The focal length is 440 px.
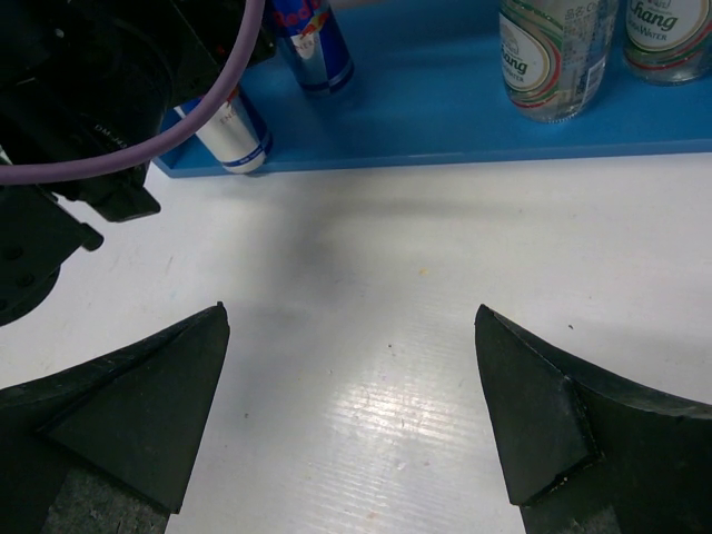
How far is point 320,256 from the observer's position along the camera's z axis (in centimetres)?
32.8

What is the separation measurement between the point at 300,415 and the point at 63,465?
21.6 cm

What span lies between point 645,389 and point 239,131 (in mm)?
334

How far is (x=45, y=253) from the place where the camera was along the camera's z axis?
178 millimetres

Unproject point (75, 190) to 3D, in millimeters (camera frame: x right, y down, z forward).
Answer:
(-134, -34, 199)

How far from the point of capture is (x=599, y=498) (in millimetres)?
69

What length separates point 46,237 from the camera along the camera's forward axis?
0.176m

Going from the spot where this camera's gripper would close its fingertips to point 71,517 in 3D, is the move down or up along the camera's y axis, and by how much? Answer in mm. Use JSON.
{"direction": "down", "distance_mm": 26}

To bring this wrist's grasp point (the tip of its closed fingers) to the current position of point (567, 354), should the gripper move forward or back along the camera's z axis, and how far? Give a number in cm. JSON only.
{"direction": "back", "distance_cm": 4.8}

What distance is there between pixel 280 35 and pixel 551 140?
0.222m

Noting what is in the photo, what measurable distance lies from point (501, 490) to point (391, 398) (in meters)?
0.076

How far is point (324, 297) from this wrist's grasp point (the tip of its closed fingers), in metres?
0.164

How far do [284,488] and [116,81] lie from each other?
23.3cm

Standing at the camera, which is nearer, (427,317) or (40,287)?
(40,287)

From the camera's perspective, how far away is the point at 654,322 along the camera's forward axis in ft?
0.773

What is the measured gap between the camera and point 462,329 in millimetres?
268

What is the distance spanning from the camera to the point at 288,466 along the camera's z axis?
0.869ft

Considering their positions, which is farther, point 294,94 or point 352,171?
point 294,94

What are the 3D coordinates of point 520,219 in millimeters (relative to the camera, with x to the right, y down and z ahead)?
(103, -30, 289)

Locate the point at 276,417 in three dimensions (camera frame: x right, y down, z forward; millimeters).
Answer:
(-57, 99, 282)

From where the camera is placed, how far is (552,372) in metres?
0.089

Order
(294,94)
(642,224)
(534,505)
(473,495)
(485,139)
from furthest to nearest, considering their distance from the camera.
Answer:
(294,94) → (485,139) → (642,224) → (473,495) → (534,505)

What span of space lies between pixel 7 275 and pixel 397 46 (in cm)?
34.8

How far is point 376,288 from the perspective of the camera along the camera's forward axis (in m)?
0.300

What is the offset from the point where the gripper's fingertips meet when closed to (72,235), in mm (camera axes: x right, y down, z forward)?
(-119, -31, 34)

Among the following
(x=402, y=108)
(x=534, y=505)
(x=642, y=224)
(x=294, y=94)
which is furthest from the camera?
(x=294, y=94)

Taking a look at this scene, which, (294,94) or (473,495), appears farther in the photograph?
(294,94)
